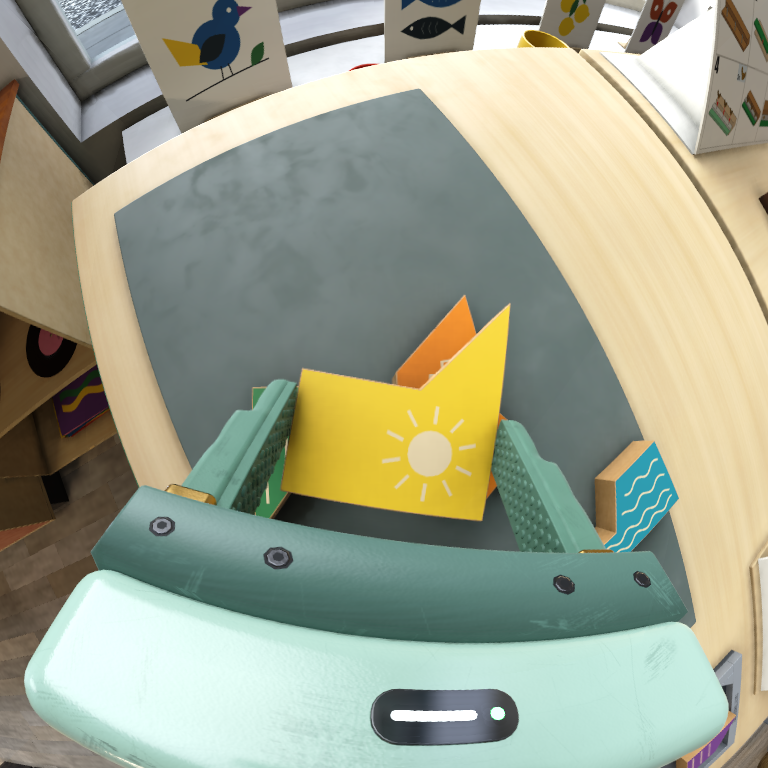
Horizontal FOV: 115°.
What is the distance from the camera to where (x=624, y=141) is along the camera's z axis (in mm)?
287

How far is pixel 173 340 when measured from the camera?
21.8 centimetres

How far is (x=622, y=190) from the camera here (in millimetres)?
274

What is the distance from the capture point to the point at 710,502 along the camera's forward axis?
23.6 cm

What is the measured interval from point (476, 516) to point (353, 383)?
0.073 meters

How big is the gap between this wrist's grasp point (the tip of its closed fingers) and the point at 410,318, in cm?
9.7

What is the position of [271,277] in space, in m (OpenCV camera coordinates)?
(-0.071, -0.068, 0.228)

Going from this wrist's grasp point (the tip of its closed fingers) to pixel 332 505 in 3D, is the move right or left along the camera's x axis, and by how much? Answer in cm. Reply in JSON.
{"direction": "left", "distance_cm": 3.5}

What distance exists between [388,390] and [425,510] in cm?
5.0

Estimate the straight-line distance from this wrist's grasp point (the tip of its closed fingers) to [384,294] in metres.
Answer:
0.107

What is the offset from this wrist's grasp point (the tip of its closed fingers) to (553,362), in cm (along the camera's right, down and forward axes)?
(10.6, -3.0, 8.1)

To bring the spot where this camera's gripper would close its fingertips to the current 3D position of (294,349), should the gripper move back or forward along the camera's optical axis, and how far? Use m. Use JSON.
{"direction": "forward", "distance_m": 0.071}

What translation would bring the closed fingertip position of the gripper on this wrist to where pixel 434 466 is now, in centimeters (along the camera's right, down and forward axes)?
(1.5, 1.7, -0.5)

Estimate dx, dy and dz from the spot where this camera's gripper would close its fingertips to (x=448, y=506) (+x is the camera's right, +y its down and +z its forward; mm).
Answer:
(20, 33, -7)

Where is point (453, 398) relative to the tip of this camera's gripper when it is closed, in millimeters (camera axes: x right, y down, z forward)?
(23, -10, -1)

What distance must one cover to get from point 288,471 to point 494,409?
0.283 feet

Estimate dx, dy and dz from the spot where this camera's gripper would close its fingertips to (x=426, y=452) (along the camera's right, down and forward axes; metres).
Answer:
(0.011, 0.011, -0.004)

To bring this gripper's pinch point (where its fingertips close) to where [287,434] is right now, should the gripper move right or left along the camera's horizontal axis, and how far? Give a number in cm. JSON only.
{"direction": "left", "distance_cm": 4.1}

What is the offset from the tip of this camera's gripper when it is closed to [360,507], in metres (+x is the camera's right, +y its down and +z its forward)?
(-0.019, 0.056, 0.060)

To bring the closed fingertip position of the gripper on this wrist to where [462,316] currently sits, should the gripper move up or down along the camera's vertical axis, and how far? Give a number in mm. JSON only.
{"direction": "up", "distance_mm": 53}
